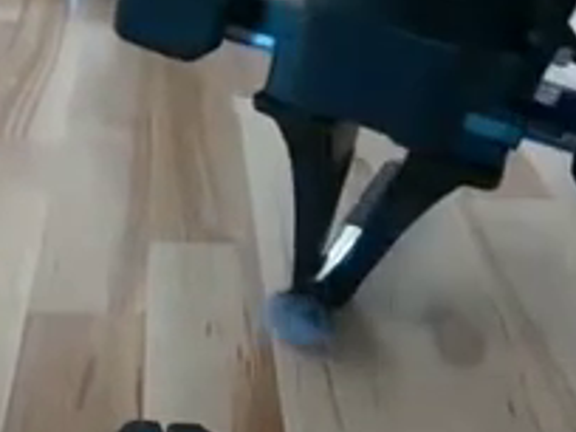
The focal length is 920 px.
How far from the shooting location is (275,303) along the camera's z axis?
0.337m

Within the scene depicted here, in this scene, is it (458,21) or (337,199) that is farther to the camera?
(337,199)

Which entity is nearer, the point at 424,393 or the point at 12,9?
the point at 424,393

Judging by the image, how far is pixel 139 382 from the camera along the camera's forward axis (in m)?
0.293

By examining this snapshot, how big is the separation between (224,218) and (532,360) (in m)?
0.133

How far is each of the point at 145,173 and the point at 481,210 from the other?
146 mm

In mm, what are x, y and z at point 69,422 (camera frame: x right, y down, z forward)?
(-67, 64, 273)

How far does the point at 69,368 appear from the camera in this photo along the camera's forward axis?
0.294 m

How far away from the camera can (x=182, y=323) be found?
323 millimetres

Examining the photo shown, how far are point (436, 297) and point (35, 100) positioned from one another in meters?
0.239

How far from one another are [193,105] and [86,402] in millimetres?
233

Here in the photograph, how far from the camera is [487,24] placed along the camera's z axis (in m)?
0.278

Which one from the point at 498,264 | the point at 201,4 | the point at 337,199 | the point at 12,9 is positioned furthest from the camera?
the point at 12,9

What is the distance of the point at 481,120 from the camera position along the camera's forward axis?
0.281 m

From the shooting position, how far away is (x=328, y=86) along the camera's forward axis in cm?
28.4

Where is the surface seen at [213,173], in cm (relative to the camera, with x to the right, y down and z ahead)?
(-3.5, -1.9, 42.3)

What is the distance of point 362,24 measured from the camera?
0.904 feet

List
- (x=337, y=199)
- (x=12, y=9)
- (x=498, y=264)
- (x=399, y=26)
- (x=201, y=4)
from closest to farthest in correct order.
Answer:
1. (x=399, y=26)
2. (x=201, y=4)
3. (x=337, y=199)
4. (x=498, y=264)
5. (x=12, y=9)

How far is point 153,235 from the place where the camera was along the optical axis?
1.221 feet

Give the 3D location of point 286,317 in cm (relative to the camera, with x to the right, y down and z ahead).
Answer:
(-0.1, 3.6, 33.0)

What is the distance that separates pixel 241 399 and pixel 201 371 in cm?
1.8

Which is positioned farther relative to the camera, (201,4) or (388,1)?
(201,4)

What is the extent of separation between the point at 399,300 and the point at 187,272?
7.9 cm
